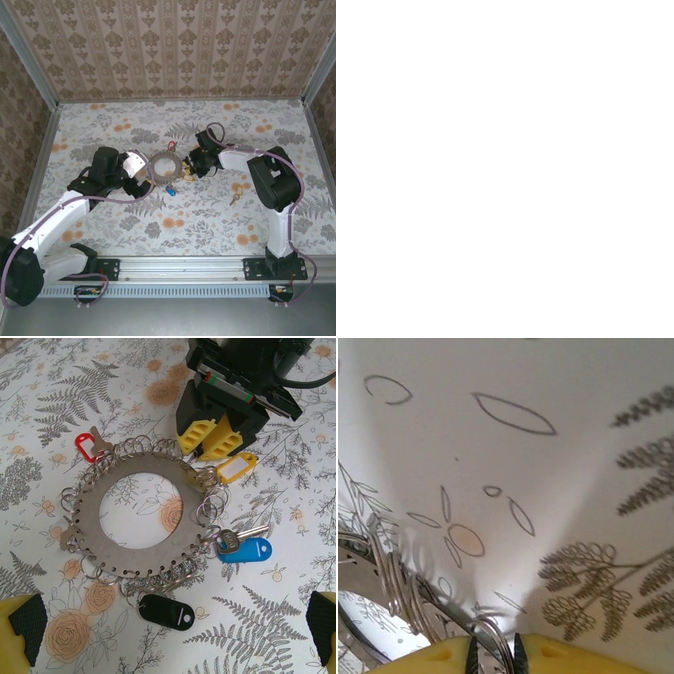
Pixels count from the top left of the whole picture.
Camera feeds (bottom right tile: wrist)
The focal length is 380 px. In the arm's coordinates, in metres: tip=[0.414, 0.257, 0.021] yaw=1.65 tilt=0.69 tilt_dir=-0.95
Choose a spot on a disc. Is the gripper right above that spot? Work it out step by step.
Disc: at (340, 576)
Going straight down, the gripper lands at: (504, 639)
Gap right in the picture ≈ -0.066 m
Gap up in the picture ≈ -0.020 m (measured in the arm's xy plane; from this camera angle, the point appears above the landing spot)
Picture right, in the arm's axes = (cos(yaw), sin(yaw)) = (cos(1.65), sin(1.65)) = (-0.079, 0.997)
Picture up, in the arm's axes = (-sin(yaw), cos(yaw)) = (-0.997, -0.079)
Move = gap right × picture right + gap up × picture up = -0.066 × (-0.079, 0.997) + (-0.020) × (-0.997, -0.079) = (0.025, -0.064) m
Target = tip + move = (0.414, 0.257) + (0.025, -0.064) = (0.439, 0.193) m
Distance to move = √(0.025² + (-0.064)²) = 0.069 m
Lined up (within 0.02 m)? 0.069 ≥ 0.02, so no
